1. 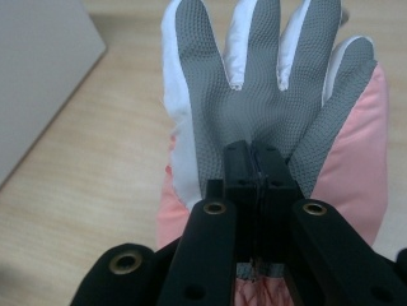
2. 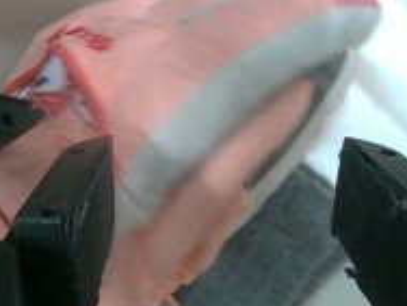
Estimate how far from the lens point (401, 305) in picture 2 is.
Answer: roughly 7.5 cm
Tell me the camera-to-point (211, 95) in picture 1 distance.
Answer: roughly 13.0 cm
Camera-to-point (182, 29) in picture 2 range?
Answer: roughly 10.5 cm
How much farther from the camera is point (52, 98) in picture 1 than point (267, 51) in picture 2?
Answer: 20.3 cm
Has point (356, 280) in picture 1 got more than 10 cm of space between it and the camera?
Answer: no
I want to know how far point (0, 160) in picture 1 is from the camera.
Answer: roughly 26.7 cm
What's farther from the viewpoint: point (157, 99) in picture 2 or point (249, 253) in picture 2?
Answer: point (249, 253) in picture 2
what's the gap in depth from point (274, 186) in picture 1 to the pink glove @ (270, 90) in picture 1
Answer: roughly 5.8 cm
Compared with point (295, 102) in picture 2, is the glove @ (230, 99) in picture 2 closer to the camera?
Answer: yes
